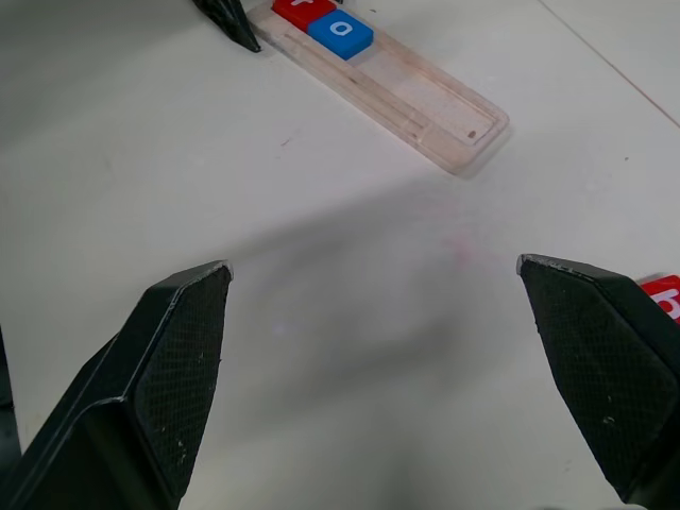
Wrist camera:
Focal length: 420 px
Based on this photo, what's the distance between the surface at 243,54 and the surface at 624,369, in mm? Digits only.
265

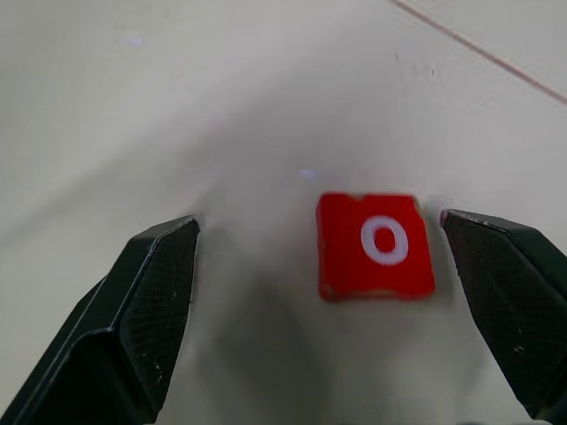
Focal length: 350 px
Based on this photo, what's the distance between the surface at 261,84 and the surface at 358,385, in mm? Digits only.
107

